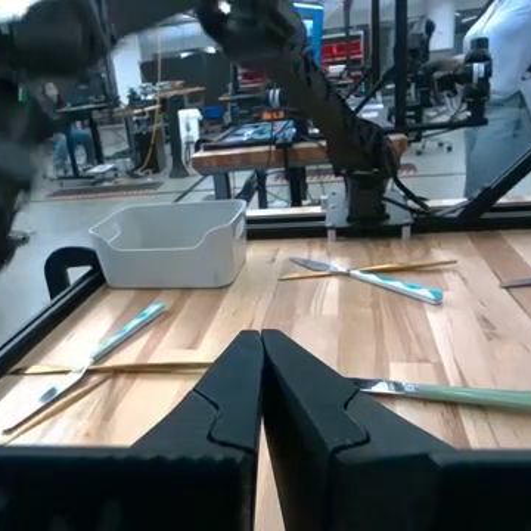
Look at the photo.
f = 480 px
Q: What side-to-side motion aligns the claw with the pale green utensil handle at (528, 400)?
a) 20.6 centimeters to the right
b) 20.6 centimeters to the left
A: a
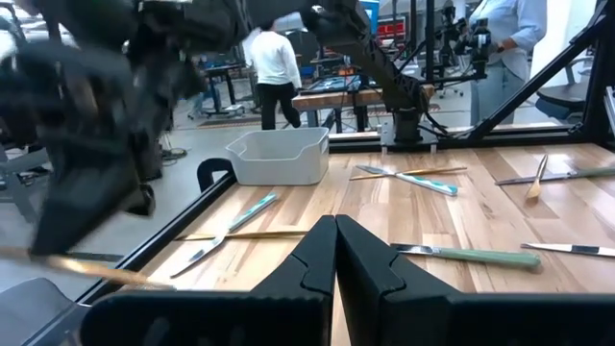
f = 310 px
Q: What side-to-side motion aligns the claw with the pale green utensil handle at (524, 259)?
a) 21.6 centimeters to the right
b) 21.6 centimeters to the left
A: a
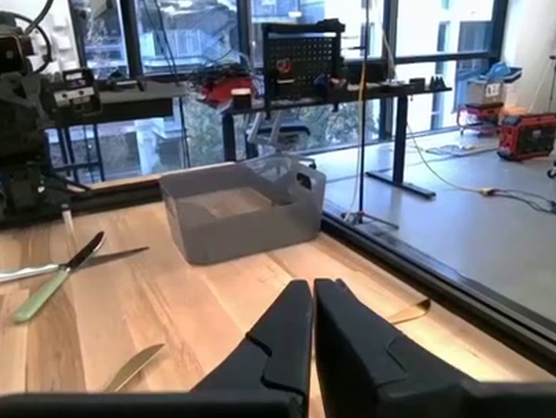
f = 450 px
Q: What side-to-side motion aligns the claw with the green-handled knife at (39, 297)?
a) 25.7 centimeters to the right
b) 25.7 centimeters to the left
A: b
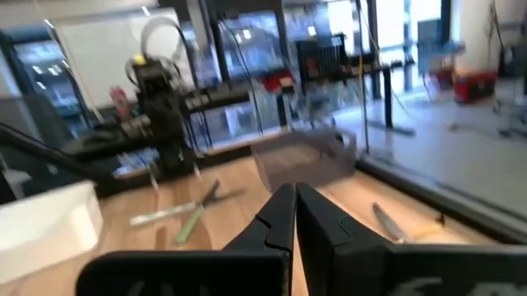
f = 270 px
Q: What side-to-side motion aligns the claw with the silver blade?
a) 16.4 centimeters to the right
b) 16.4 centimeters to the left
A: a
